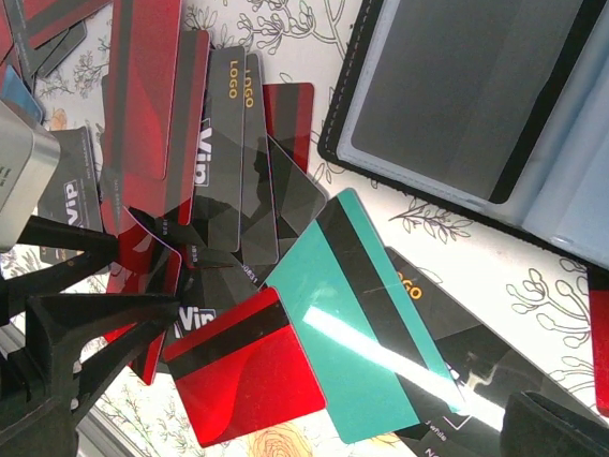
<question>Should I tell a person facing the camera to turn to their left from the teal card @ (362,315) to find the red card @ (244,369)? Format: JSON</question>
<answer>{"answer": "no"}</answer>
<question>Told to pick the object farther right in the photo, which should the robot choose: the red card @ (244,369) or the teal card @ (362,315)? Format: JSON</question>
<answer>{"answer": "the teal card"}</answer>
